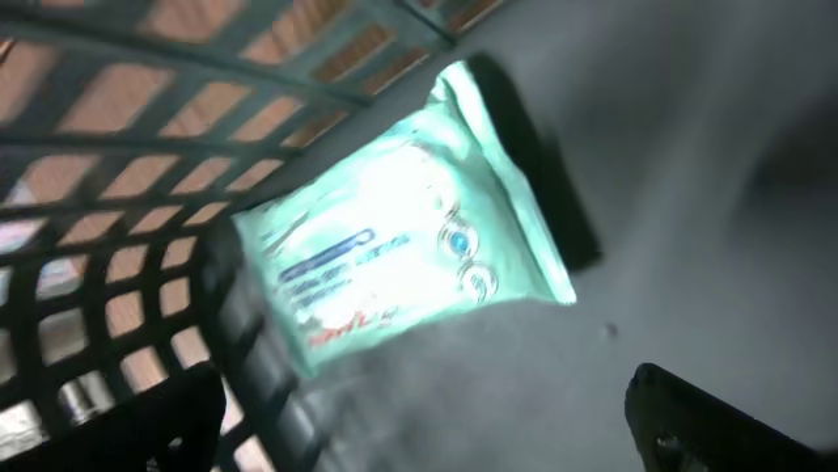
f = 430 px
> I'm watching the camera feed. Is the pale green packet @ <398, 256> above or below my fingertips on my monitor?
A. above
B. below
A
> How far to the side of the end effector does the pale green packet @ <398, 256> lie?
left 0.8 centimetres
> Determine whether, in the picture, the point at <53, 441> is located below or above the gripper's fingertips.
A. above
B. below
B
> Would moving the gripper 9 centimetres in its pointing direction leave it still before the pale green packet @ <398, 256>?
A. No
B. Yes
A
